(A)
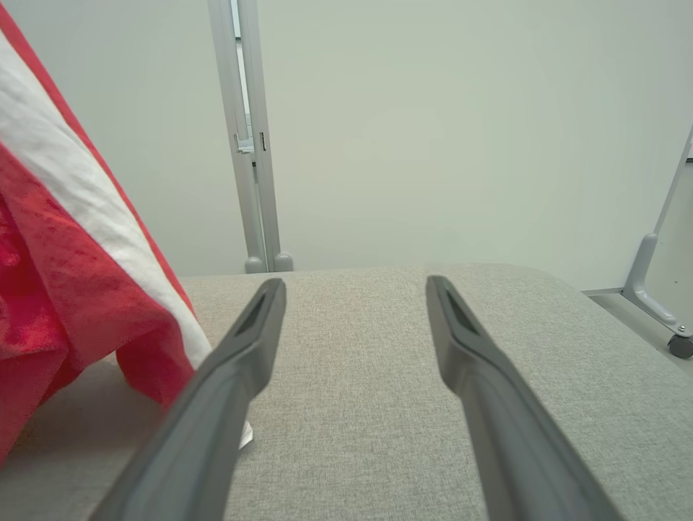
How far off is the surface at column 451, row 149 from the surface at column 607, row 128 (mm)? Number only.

314

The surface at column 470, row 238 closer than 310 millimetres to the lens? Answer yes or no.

No

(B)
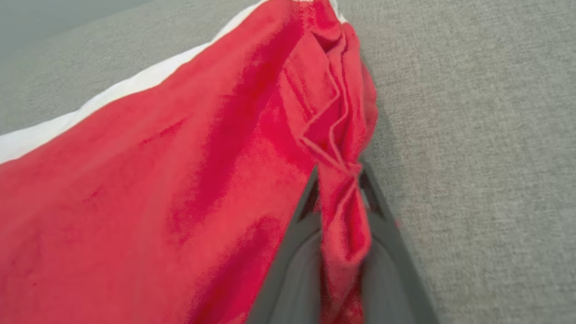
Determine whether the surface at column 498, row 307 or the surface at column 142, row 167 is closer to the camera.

surface at column 498, row 307

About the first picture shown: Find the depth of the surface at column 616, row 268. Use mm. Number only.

821

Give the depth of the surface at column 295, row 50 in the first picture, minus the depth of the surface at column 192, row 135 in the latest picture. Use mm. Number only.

455

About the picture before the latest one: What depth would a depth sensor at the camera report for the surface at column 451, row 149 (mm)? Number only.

677

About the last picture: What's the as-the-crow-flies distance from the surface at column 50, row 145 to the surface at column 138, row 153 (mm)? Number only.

64

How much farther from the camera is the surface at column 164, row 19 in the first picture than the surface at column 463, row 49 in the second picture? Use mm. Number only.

415

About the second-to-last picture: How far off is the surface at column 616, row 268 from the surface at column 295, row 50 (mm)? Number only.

836

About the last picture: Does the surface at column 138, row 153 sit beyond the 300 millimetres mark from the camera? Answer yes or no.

No

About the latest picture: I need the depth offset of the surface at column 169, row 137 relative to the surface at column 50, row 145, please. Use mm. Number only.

-32

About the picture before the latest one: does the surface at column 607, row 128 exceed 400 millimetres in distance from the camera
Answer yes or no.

Yes

